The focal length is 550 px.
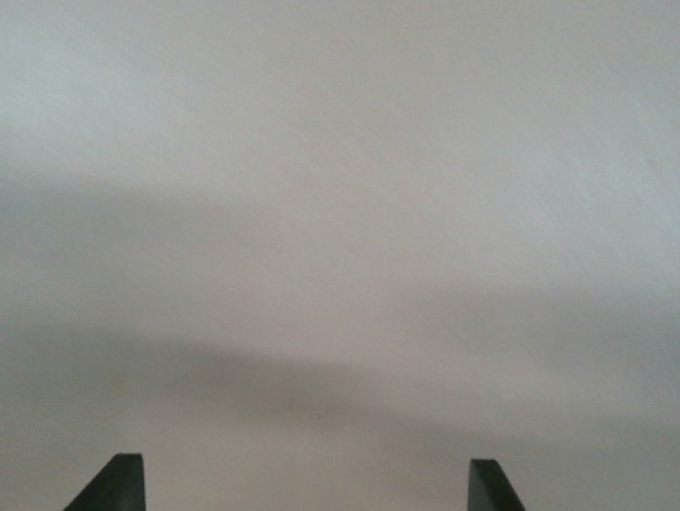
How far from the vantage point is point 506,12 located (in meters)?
0.24

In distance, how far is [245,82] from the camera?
0.809 ft

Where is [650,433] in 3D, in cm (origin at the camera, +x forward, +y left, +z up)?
(25.8, -14.9, -8.5)

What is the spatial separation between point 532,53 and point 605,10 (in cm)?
3.5

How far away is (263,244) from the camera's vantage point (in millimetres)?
253

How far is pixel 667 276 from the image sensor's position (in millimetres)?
251

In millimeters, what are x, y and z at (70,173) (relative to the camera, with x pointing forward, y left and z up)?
(252, 122, 37)

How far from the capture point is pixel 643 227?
24.9cm

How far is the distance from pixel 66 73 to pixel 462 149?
0.588 ft

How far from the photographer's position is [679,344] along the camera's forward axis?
0.25m

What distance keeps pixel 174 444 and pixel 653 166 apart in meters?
0.26

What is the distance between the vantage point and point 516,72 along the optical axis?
0.24m

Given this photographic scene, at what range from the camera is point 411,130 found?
0.25 meters

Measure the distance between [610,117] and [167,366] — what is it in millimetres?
231

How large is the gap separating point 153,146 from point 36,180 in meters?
0.06

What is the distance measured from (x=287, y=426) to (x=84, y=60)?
19.0cm

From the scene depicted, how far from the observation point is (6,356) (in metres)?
0.26

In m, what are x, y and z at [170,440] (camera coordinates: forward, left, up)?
(0.263, 0.082, -0.089)
